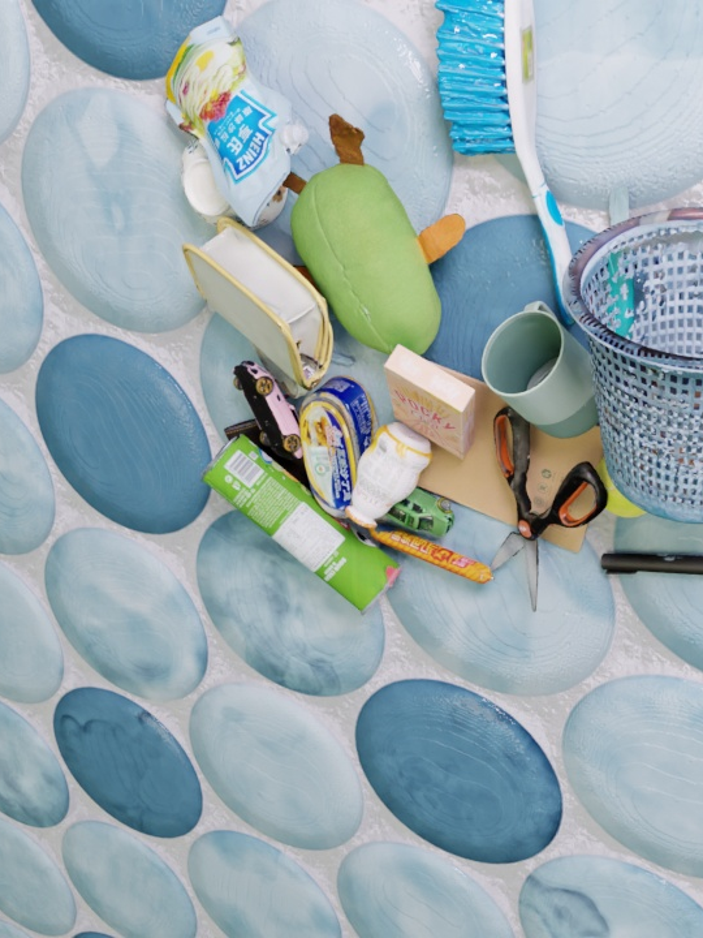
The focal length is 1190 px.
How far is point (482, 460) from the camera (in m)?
1.196
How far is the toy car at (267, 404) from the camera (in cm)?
126.9
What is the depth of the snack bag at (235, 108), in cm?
110.8
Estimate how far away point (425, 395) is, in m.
1.120
